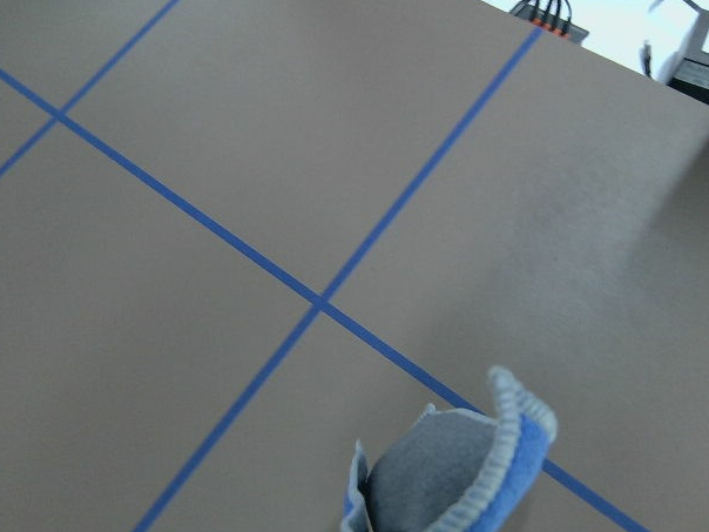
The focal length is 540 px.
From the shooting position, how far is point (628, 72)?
581 mm

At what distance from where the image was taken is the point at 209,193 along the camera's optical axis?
579 millimetres

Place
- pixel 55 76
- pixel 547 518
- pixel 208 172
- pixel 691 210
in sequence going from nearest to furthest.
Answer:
pixel 547 518 → pixel 691 210 → pixel 208 172 → pixel 55 76

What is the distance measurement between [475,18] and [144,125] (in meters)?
0.400

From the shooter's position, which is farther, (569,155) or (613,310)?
(569,155)

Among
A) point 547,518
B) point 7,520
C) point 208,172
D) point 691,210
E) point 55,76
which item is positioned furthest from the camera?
point 55,76

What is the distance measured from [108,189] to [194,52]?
0.649 ft

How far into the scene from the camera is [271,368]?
0.503m

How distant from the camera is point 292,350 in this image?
50.7 centimetres

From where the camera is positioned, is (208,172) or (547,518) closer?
(547,518)

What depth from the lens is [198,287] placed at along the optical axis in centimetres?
54.1

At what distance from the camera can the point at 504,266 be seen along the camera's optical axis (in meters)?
0.516

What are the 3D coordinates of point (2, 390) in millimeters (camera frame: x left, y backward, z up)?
(336, -522, -119)

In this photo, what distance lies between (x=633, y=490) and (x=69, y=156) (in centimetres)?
65.1

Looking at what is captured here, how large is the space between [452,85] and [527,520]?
0.438 meters

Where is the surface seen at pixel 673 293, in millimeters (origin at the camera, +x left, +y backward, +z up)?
(-291, -490, -25)

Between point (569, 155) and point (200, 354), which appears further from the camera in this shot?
point (569, 155)

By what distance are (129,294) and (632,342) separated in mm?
478

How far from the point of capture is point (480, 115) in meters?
0.581

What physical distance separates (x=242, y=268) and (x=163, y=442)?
17.5 centimetres

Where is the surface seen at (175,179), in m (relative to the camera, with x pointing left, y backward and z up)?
(0.193, -0.591, 0.094)

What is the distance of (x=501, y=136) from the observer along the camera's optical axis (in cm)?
56.8

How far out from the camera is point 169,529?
0.461 metres
